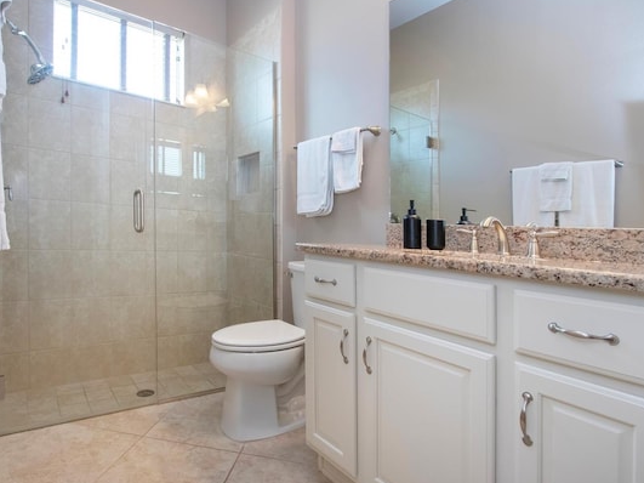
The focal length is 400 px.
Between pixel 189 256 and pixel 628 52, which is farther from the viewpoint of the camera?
pixel 189 256

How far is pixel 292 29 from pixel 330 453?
7.49 ft

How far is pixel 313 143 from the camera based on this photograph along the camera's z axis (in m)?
2.17

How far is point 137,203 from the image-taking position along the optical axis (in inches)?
99.4

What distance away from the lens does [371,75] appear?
6.47ft

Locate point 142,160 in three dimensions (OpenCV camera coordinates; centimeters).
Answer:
(-115, -51, 254)

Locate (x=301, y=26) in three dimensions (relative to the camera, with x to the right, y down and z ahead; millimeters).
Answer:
(-127, -1286, 2425)

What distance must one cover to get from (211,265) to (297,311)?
3.03 ft

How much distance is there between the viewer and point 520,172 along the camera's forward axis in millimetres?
1387

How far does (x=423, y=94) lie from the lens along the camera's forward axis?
67.5 inches

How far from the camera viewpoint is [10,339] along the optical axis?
2198mm

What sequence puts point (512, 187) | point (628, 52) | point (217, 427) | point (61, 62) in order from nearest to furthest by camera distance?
point (628, 52) → point (512, 187) → point (217, 427) → point (61, 62)

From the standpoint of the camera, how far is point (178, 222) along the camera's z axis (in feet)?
8.63

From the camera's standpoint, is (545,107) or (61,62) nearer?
(545,107)

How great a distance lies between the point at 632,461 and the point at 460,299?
415 millimetres

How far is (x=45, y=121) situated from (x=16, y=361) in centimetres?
138

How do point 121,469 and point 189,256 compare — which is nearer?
point 121,469

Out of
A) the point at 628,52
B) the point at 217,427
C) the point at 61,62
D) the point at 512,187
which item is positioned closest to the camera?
the point at 628,52

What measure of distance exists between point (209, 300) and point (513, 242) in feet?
6.51

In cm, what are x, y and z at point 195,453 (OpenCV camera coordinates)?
(-53, 89, 167)

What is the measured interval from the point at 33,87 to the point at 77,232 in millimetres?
839

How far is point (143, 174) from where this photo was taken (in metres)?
2.52

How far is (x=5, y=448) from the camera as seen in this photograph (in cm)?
165
